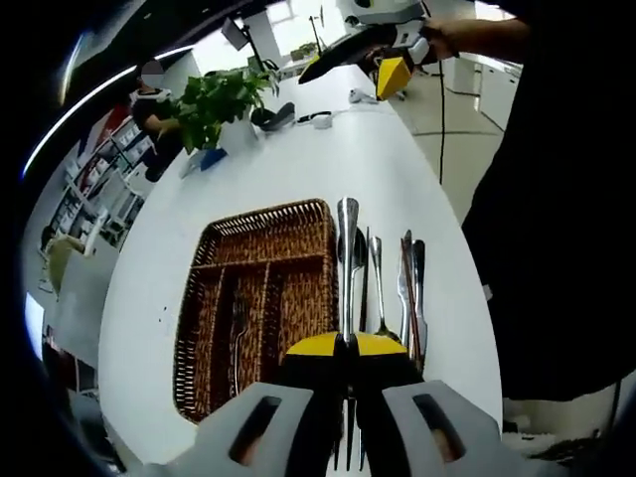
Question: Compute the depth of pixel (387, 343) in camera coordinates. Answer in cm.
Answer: Around 9.1 centimeters

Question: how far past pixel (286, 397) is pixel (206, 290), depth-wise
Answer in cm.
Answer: Around 26.5 centimeters

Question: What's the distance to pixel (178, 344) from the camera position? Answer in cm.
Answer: Around 23.2 centimeters

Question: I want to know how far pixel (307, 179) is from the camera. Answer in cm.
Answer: Around 43.2 centimeters

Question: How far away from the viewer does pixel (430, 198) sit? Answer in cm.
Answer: Around 33.8 centimeters

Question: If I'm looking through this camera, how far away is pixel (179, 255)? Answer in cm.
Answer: Around 40.3 centimeters

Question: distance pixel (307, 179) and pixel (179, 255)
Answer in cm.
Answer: Around 36.1 centimeters

